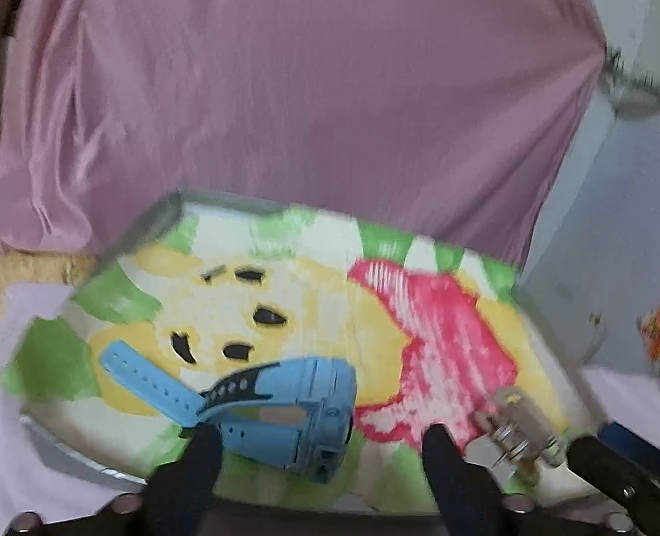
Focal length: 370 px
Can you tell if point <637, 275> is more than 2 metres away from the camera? Nope
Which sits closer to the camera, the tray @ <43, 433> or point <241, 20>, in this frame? The tray @ <43, 433>
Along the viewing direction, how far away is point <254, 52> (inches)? 28.8 inches
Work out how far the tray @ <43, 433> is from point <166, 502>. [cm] 7.1 centimetres
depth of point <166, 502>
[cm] 6.6 centimetres
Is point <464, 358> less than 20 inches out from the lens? Yep
